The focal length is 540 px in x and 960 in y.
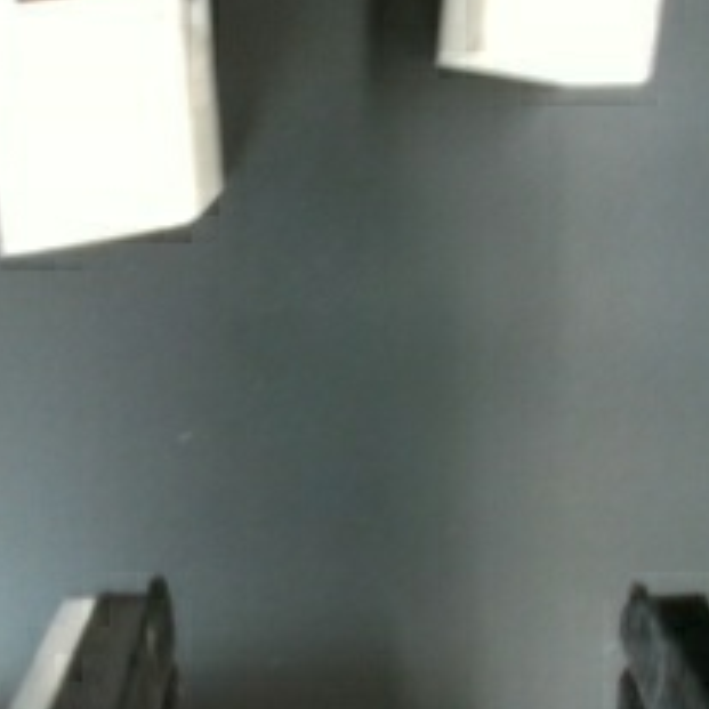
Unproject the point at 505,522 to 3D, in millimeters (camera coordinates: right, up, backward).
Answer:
(38, -24, -138)

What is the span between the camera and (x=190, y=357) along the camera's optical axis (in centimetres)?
12.4

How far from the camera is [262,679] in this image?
0.448ft

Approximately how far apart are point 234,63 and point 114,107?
0.033 meters

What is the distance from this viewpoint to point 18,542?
125 mm

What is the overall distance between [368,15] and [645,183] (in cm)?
7.0

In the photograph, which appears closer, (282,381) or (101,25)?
(101,25)

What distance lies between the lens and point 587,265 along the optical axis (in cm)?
13.0

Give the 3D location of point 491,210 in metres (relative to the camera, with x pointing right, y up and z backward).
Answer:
(0.032, 0.019, -0.126)

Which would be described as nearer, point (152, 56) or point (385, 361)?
point (152, 56)

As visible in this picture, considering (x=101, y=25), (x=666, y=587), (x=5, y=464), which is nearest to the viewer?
(x=101, y=25)

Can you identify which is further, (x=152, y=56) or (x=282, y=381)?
(x=282, y=381)

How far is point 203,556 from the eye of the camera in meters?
0.131

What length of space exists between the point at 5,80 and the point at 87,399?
0.047 m

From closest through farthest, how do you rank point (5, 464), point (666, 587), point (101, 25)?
point (101, 25) < point (5, 464) < point (666, 587)

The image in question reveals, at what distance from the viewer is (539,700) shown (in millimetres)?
146

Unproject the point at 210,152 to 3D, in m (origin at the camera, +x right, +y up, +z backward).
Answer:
(-0.029, 0.023, -0.108)

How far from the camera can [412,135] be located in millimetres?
122

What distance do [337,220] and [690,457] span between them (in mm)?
98

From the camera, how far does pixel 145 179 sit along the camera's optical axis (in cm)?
9.1

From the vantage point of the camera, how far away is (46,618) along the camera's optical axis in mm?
128

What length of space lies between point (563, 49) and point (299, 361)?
2.62 inches
